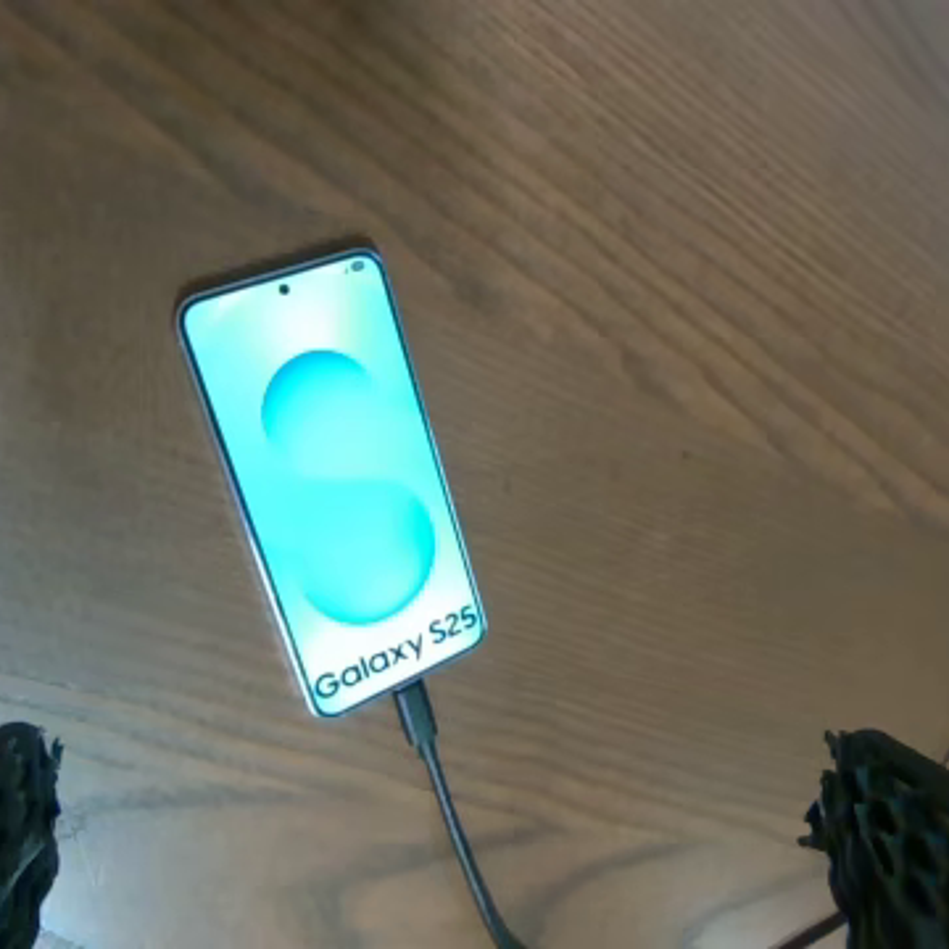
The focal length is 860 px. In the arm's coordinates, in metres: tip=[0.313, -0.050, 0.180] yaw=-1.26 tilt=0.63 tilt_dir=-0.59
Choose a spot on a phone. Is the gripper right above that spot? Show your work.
Phone: at (291, 330)
Spot straight below the gripper: (128, 540)
Offset right in the image ≈ 0.049 m
Offset up in the image ≈ 0.064 m
Image right, in the arm's axes = (cos(yaw), sin(yaw)) = (cos(-1.26), sin(-1.26)) = (0.306, -0.952)
Image up, in the arm's axes = (-sin(yaw), cos(yaw)) = (0.952, 0.306)
Move = offset right × image right + offset up × image up = 0.049 × (0.306, -0.952) + 0.064 × (0.952, 0.306) = (0.076, -0.027) m
Goal = tip + move = (0.313, -0.050) + (0.076, -0.027) = (0.389, -0.077) m
Distance to move = √(0.076² + (-0.027)²) = 0.081 m
Lined up (within 0.02 m)? 0.081 ≥ 0.02, so no
